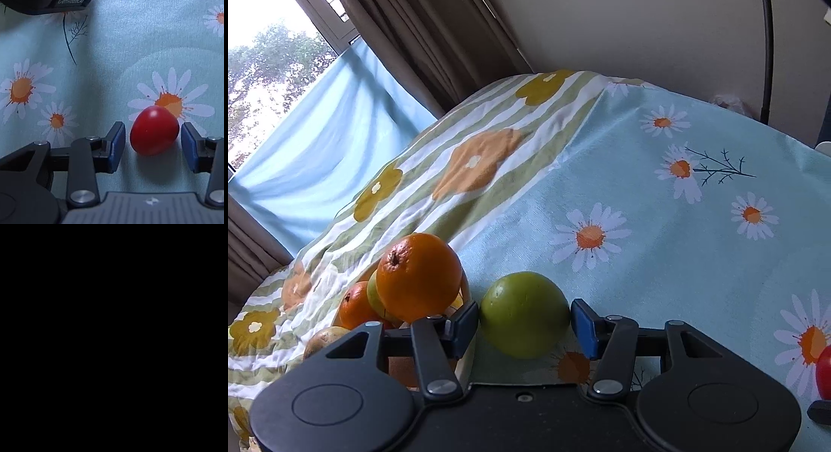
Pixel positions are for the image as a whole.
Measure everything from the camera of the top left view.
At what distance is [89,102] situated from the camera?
19.4 cm

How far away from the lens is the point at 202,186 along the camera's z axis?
0.154 meters

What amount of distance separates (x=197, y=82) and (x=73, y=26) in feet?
0.435

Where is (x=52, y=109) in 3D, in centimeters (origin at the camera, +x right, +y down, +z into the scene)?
(-5.1, -0.1, 20.0)

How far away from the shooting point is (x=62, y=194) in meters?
0.157

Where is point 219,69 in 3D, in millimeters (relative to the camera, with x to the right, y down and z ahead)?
(87, -33, 176)

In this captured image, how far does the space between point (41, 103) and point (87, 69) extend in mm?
51

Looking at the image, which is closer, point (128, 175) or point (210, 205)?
point (210, 205)

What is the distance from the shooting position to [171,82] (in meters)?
0.183

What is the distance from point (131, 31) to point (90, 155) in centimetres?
14.9

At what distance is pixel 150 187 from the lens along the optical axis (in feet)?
0.532

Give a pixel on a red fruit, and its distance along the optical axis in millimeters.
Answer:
[154,130], 135 millimeters

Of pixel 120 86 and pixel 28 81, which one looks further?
pixel 28 81

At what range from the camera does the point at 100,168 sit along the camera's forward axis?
10.3 cm

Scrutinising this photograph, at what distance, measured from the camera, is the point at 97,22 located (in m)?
0.219

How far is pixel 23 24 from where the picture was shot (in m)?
0.243

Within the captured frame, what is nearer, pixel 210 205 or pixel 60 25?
pixel 210 205

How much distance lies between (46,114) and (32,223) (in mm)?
154
